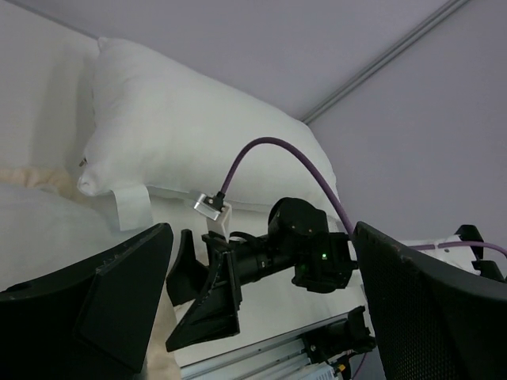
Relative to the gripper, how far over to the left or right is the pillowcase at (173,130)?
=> Left 14.0 centimetres
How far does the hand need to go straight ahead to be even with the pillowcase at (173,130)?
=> About 31.1 centimetres
